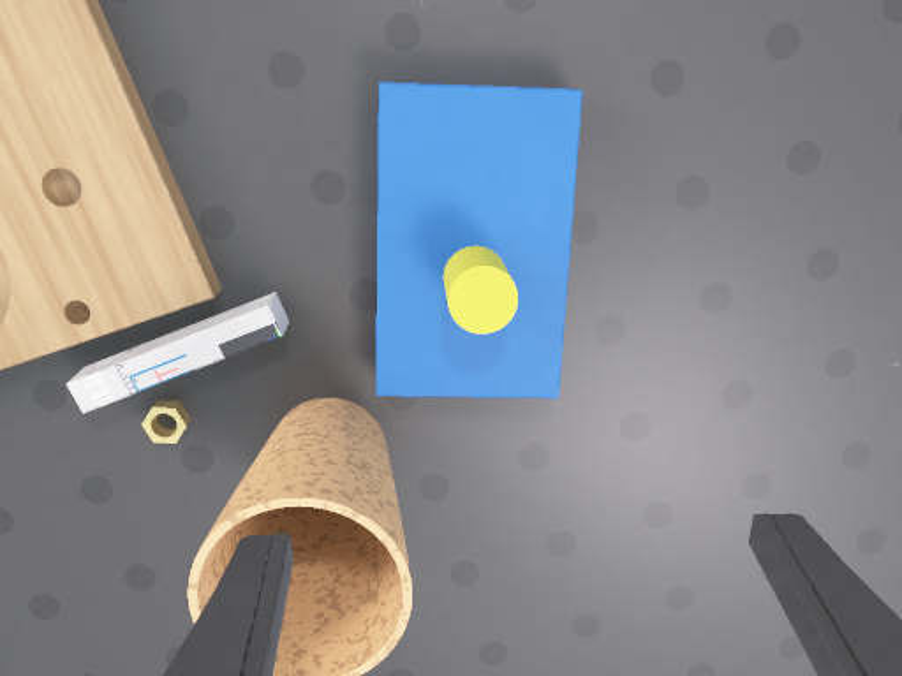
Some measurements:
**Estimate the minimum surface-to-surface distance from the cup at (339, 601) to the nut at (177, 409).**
28 mm

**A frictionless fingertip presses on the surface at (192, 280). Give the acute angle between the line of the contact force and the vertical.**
1°

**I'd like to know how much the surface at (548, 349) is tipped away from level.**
0°

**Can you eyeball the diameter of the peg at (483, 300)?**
20 mm

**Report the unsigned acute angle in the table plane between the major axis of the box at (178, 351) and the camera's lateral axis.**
21°

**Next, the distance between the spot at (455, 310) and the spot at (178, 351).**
92 mm

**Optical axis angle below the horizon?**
72°

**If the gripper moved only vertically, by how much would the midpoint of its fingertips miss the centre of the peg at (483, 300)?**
6 mm

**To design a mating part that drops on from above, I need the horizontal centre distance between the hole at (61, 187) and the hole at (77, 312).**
39 mm

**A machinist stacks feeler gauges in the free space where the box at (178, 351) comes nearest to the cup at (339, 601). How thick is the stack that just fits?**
27 mm

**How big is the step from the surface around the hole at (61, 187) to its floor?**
6 mm

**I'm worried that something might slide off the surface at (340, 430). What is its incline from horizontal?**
84°

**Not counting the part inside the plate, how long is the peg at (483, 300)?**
28 mm

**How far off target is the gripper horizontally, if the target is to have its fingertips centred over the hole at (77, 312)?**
119 mm

